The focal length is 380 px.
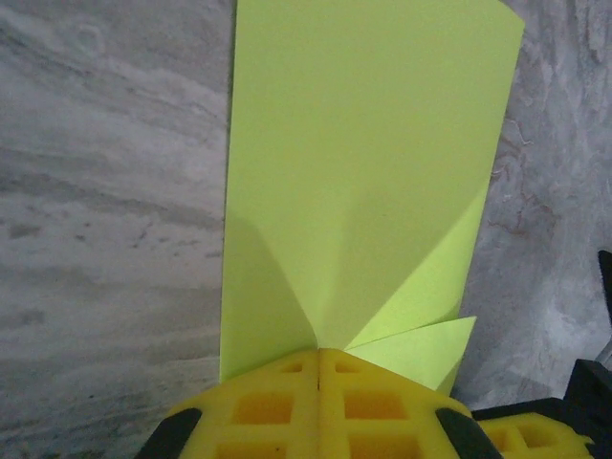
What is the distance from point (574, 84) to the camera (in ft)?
0.539

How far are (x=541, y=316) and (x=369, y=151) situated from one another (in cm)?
20.5

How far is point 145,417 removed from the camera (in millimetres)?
67

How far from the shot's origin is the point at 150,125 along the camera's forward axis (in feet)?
0.180

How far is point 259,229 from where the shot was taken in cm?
7.2

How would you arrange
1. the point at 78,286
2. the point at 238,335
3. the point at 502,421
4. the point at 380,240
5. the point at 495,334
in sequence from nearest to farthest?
the point at 78,286 → the point at 238,335 → the point at 380,240 → the point at 502,421 → the point at 495,334

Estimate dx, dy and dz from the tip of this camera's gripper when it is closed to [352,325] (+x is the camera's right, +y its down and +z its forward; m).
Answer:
(0.010, -0.010, 0.006)

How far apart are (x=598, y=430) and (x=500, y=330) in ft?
0.196

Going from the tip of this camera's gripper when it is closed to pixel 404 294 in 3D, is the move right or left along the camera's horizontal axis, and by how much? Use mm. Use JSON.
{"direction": "right", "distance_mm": 26}

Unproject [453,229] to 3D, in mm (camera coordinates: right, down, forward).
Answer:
(46, 0, 121)

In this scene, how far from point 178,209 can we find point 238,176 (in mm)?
12

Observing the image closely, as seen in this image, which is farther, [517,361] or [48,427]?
[517,361]

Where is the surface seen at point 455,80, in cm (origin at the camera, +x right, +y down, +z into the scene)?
(3.9, -4.1, 10.1)

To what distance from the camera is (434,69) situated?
0.308 feet

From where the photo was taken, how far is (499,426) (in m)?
0.134

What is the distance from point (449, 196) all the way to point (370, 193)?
3.8 centimetres

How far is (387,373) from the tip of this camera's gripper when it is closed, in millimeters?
23

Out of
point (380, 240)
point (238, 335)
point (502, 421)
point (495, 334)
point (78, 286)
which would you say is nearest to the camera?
point (78, 286)

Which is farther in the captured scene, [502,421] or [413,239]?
[502,421]

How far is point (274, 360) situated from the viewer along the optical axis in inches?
3.30

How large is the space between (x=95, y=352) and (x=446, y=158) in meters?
0.097

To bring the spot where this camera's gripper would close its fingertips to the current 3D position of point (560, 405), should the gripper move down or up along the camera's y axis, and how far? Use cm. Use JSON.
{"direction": "down", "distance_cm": 3.0}

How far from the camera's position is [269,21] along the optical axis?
0.063 metres

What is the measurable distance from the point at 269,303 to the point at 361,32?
0.059 metres

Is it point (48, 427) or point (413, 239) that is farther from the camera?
point (413, 239)

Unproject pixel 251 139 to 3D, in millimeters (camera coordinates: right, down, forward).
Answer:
(-10, -16, 66)

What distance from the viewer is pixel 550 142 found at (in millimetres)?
163
